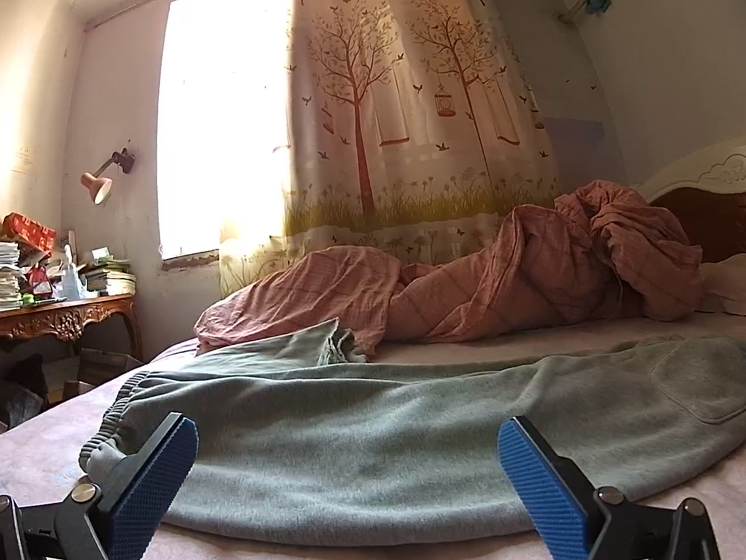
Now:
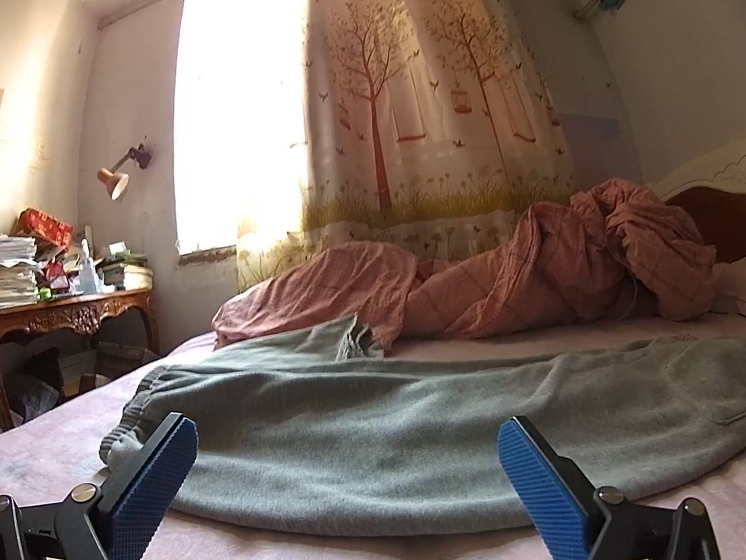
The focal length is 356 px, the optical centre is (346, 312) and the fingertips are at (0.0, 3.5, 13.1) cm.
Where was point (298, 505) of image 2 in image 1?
[277, 515]
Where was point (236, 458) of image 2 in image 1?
[215, 466]
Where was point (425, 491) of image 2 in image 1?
[408, 499]
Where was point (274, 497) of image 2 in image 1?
[253, 506]
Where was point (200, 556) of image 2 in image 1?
out of view
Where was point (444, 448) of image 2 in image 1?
[428, 455]
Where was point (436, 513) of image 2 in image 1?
[419, 521]
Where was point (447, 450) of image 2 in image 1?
[431, 456]
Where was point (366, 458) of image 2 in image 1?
[347, 465]
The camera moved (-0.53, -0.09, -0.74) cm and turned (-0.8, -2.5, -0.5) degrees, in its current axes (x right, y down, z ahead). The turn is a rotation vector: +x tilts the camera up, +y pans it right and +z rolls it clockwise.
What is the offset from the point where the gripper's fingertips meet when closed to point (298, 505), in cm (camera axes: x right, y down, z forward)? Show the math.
In image 1: (277, 515)
Lens distortion: too large to triangulate
Depth ≈ 24.1 cm
Right of the camera ≈ -3.7 cm
Down from the camera ≈ 14.7 cm
From the fingertips = (right, down, depth) - fingertips = (-3.7, 14.7, 24.1) - (0.0, 3.5, 13.1) = (-3.7, 11.2, 11.0) cm
Would closing now pinch that exact spot? no
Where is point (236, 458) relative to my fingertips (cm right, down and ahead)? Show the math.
In image 1: (215, 466)
Lens distortion: too large to triangulate
Depth ≈ 31.7 cm
Right of the camera ≈ -10.9 cm
Down from the camera ≈ 14.4 cm
From the fingertips = (right, down, depth) - fingertips = (-10.9, 14.4, 31.7) - (0.0, 3.5, 13.1) = (-10.9, 10.9, 18.6) cm
Would closing now pinch that exact spot? no
